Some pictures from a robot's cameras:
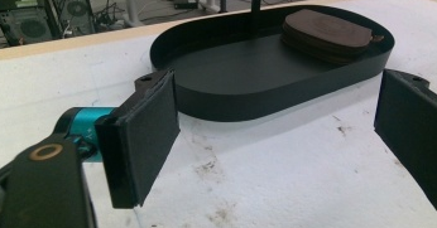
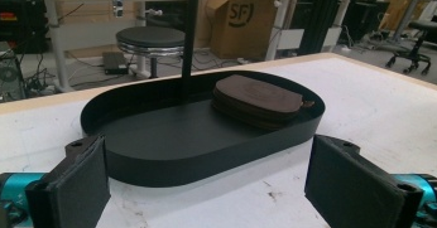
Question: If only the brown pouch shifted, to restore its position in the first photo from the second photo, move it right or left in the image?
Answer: Right.

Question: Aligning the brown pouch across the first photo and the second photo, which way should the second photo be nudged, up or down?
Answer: Up.

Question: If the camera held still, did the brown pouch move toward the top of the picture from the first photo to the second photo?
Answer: No.

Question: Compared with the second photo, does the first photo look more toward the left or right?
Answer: Left.

